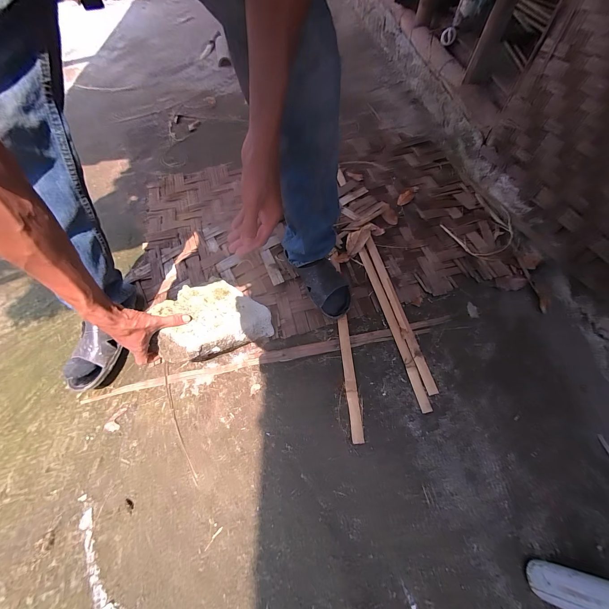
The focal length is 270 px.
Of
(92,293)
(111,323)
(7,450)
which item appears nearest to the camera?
(92,293)

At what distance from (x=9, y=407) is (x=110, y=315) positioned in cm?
47.6

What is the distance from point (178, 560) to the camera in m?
0.473

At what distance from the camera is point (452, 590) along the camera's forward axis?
17.73 inches

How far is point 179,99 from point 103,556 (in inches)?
66.88

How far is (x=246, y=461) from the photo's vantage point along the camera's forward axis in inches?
21.79

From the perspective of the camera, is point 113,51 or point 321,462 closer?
point 321,462

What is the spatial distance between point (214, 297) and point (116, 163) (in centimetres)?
87.8

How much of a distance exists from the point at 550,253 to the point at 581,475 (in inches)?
20.14

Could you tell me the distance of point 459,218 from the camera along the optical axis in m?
0.899

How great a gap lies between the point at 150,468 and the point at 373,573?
0.460m

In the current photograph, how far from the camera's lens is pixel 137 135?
1.149 metres

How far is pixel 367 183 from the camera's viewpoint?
971 mm

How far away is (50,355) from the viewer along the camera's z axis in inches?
26.37

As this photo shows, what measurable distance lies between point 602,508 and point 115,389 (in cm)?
101.8

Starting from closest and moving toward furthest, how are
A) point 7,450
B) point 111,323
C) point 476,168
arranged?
point 111,323 < point 7,450 < point 476,168

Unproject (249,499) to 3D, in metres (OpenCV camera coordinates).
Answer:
(-0.107, 0.377, 0.520)

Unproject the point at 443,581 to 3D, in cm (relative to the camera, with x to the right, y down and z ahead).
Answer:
(23.5, 46.9, 45.6)

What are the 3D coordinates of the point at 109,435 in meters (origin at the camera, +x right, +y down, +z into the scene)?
(-0.420, 0.282, 0.579)

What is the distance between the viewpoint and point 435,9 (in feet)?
3.842

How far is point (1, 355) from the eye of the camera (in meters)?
0.669

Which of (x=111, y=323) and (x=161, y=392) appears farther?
(x=161, y=392)

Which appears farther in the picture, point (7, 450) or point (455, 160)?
point (455, 160)
